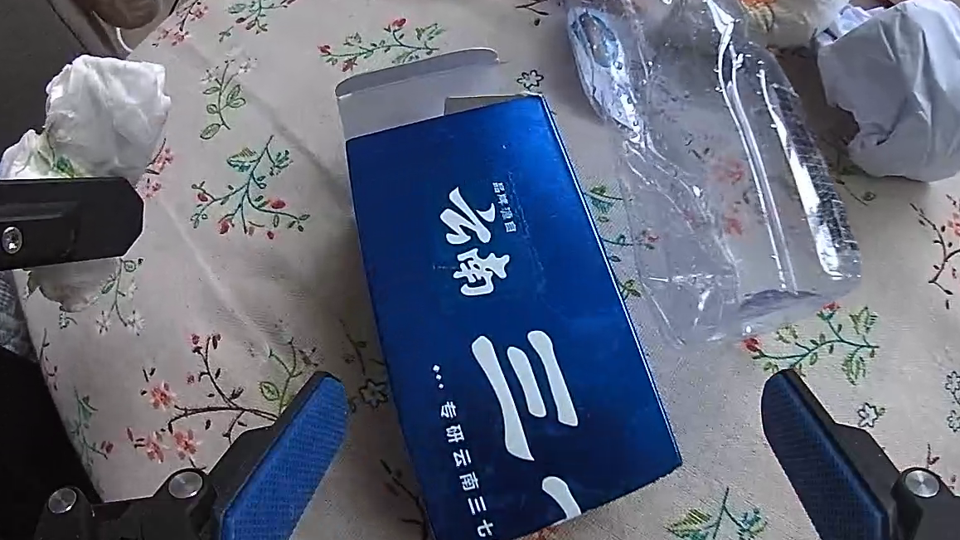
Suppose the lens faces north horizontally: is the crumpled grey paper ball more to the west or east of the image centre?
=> east
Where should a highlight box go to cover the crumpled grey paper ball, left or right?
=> right
